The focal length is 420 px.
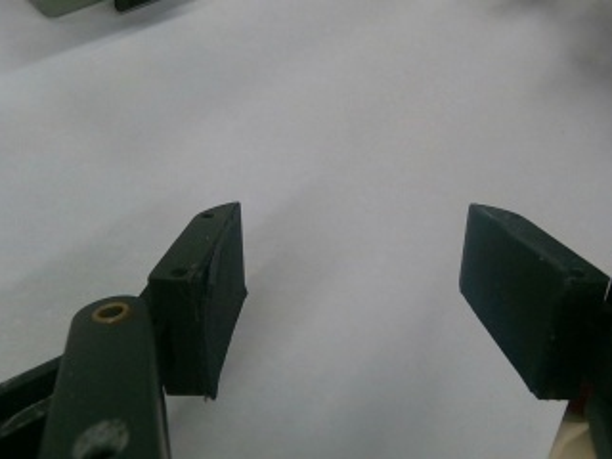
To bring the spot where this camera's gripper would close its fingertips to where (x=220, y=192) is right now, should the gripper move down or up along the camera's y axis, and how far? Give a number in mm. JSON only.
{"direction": "up", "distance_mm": 20}

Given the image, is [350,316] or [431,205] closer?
[350,316]

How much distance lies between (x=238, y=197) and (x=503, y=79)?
177 millimetres

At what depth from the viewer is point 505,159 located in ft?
0.674

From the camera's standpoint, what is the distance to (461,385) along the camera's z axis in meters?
0.148

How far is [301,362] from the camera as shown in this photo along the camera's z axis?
133 mm

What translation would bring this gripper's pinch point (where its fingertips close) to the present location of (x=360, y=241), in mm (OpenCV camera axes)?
(9, -2, 46)

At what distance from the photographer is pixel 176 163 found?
5.79 inches

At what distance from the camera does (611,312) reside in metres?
0.067

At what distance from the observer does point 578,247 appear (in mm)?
198

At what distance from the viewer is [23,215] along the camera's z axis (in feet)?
0.407

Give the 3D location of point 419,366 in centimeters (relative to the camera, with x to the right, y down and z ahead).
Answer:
(4.0, 4.8, 14.6)

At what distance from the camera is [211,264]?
0.260ft

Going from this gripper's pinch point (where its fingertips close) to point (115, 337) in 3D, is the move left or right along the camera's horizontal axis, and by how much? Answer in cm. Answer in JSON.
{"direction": "left", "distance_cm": 4.1}

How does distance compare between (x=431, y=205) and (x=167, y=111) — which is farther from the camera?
(x=431, y=205)

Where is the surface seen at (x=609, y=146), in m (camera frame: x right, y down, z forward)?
(0.180, -0.049, 0.241)

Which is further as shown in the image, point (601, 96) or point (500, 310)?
point (601, 96)

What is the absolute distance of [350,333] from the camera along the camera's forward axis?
14.2 centimetres

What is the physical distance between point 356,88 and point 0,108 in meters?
0.138

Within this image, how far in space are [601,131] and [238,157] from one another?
22.5 cm

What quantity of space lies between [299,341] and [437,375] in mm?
52

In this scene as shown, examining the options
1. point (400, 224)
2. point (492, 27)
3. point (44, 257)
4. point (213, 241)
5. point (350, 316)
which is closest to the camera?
point (213, 241)

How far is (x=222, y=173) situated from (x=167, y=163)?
0.064ft

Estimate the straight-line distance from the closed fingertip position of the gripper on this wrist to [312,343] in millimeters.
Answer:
41

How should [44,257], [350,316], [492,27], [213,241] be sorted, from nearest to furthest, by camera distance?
[213,241], [44,257], [350,316], [492,27]

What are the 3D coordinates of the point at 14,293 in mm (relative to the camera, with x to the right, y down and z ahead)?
(-81, 18, 115)

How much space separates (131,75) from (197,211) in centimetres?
6.1
